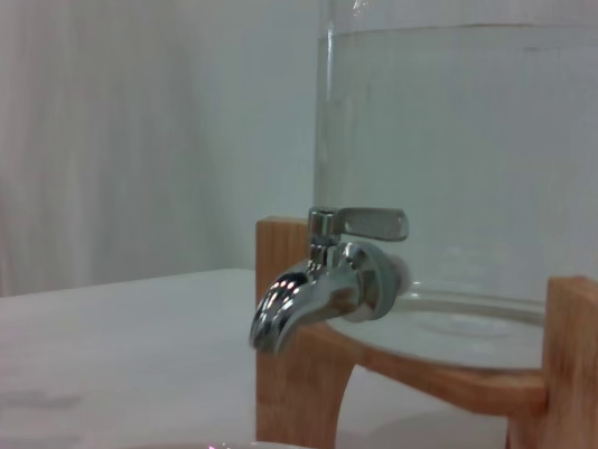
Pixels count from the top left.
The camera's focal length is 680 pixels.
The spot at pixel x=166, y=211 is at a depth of one hundred two centimetres.
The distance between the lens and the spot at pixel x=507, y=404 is twenty-six centimetres.
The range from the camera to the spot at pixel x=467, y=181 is twenty-six centimetres.
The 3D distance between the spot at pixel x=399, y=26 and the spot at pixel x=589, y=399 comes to fifteen centimetres.
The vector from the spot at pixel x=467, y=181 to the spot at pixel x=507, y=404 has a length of nine centimetres.
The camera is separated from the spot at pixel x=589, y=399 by twenty-four centimetres.
